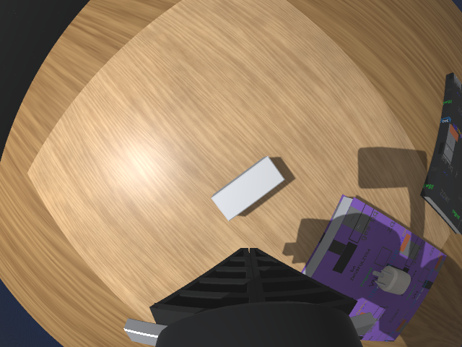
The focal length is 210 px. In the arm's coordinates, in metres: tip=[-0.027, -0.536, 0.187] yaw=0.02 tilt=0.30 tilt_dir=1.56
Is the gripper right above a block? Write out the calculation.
Block: pixel (247, 188)
Going straight down, the gripper lands at: (240, 216)
Gap right in the image ~ 0.005 m
Gap up in the image ~ 0.030 m
Image right, in the arm's axes = (cos(yaw), sin(yaw)) = (cos(0.02), sin(0.02)) = (1.000, 0.020)
Image up, in the arm's axes = (-sin(yaw), cos(yaw)) = (-0.020, 1.000)
Move = gap right * image right + gap up * image up = 0.005 * (1.000, 0.020) + 0.030 * (-0.020, 1.000) = (0.004, 0.030) m
New position = tip + move = (-0.027, -0.536) + (0.004, 0.030) = (-0.023, -0.506) m
Length of the move = sqrt(0.004**2 + 0.030**2) = 0.030 m
Lined up (within 0.02 m)? 0.030 >= 0.02, so no
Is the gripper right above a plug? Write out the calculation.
Plug: pixel (393, 280)
Going straight down, the gripper lands at: (240, 216)
Gap right in the image ~ 0.157 m
Gap up in the image ~ -0.064 m
Image right, in the arm's axes = (cos(yaw), sin(yaw)) = (cos(0.02), sin(0.02)) = (1.000, 0.020)
Image up, in the arm's axes = (-sin(yaw), cos(yaw)) = (-0.020, 1.000)
Move = gap right * image right + gap up * image up = 0.157 * (1.000, 0.020) + (-0.064) * (-0.020, 1.000) = (0.158, -0.061) m
New position = tip + move = (-0.027, -0.536) + (0.158, -0.061) = (0.131, -0.597) m
Length of the move = sqrt(0.158**2 + (-0.061)**2) = 0.169 m
Lined up (within 0.02 m)? 0.169 >= 0.02, so no
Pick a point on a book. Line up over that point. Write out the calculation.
Book: pixel (368, 251)
Going straight down, the gripper lands at: (240, 216)
Gap right in the image ~ 0.132 m
Gap up in the image ~ -0.036 m
Image right, in the arm's axes = (cos(yaw), sin(yaw)) = (cos(0.02), sin(0.02)) = (1.000, 0.020)
Image up, in the arm's axes = (-sin(yaw), cos(yaw)) = (-0.020, 1.000)
Move = gap right * image right + gap up * image up = 0.132 * (1.000, 0.020) + (-0.036) * (-0.020, 1.000) = (0.133, -0.033) m
New position = tip + move = (-0.027, -0.536) + (0.133, -0.033) = (0.106, -0.569) m
Length of the move = sqrt(0.133**2 + (-0.033)**2) = 0.137 m
Lined up to begin with (within 0.02 m)? 0.137 >= 0.02, so no
